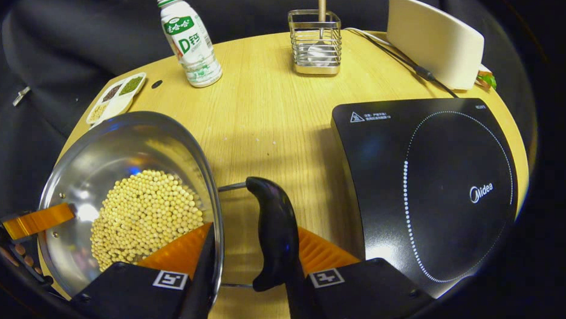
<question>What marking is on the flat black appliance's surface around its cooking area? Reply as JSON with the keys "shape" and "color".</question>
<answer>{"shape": "circle", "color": "white"}</answer>
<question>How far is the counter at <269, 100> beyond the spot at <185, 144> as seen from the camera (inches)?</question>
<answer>4.5</answer>
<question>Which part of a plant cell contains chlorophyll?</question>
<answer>The chloroplasts</answer>
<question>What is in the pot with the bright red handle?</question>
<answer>The handle is black; it holds pale yellow beans.</answer>
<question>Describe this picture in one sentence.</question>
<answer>A gripper with orange fingers is at a metal pot holding round, pale yellow soybean-like beans on a wooden table, with a black cooktop, a bottle, a wire holder and a small sectioned tray nearby.</answer>
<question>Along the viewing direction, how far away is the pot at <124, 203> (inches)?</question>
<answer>7.0</answer>
